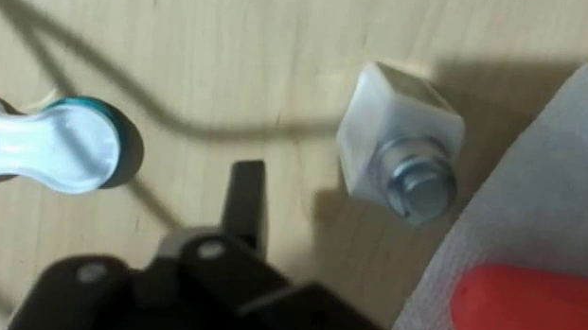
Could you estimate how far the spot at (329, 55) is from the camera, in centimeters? About 22.9 centimeters.
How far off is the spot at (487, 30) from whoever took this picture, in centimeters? About 22.8 centimeters from the camera.
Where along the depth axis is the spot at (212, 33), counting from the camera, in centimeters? Roughly 22.6 centimeters.
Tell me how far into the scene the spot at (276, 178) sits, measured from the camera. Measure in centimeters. Roughly 24.4 centimeters.
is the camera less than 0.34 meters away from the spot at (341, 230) Yes.
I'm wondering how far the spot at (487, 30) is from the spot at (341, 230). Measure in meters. About 0.086 meters apart.
